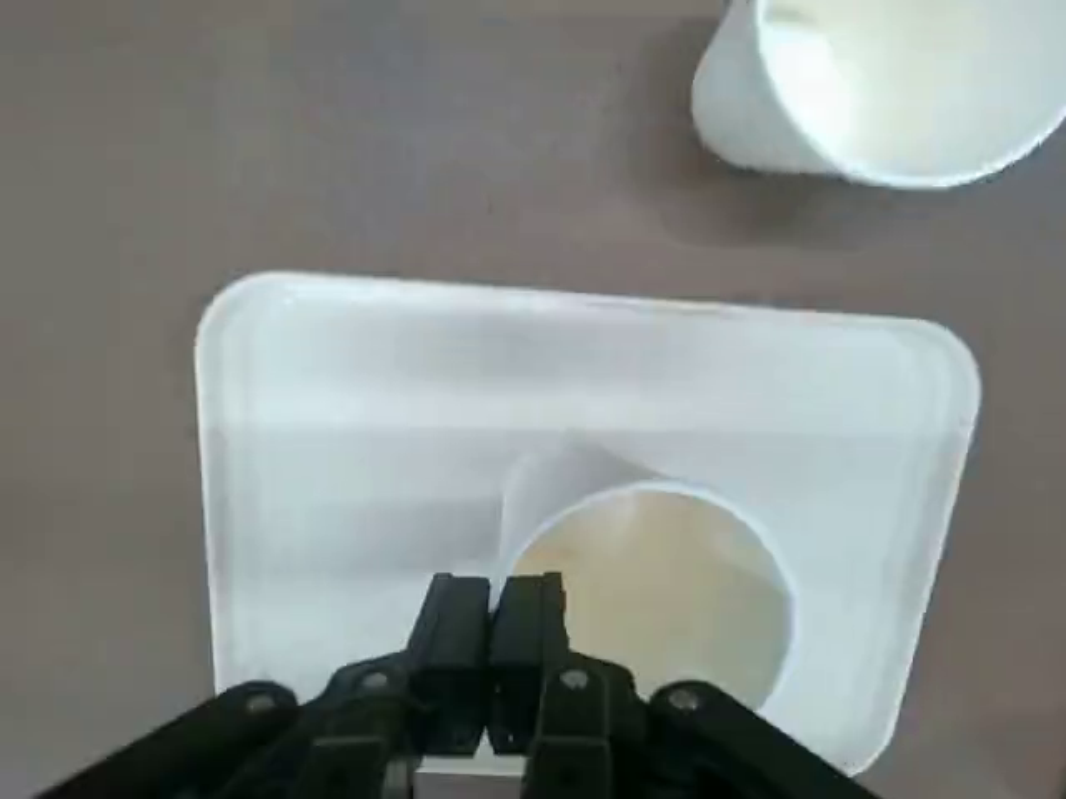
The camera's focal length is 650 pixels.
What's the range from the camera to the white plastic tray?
around 25.8 centimetres
